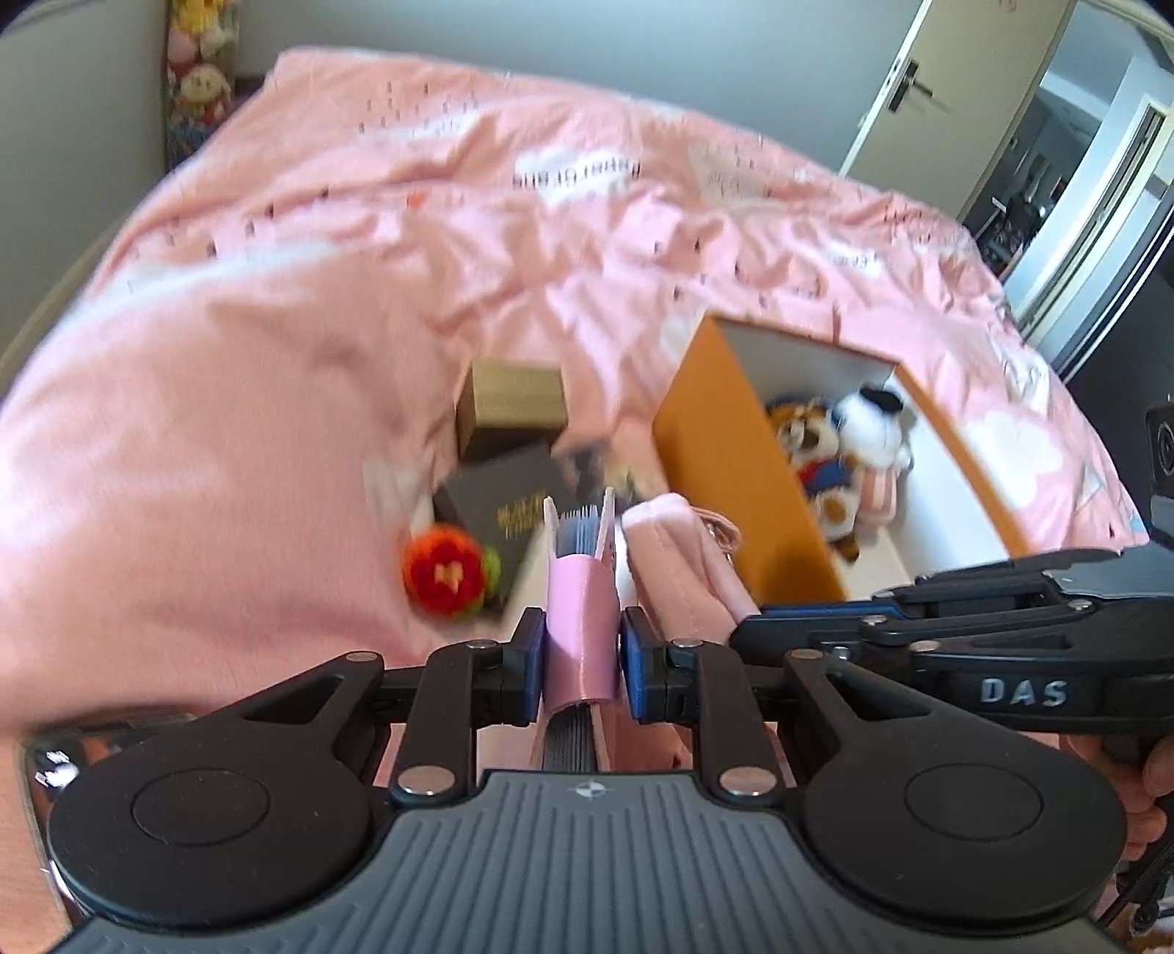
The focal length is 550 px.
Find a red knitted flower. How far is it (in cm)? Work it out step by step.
Position in the image: (445, 573)
Endpoints: (407, 540), (483, 604)
Span in the image = sqrt((483 - 407)**2 + (604 - 540)**2) = 99 px
True span ~ 4.8 cm
Distance = focal length * true span / span in the image = 550 * 4.8 / 99 = 26.7 cm
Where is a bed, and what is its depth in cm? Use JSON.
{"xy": [219, 366], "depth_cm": 19.3}
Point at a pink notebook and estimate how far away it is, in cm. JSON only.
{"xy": [579, 587], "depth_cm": 13.7}
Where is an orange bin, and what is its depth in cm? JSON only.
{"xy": [726, 456], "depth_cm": 33.2}
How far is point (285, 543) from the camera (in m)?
0.177
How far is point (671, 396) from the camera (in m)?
0.409
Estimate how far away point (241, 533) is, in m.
0.162
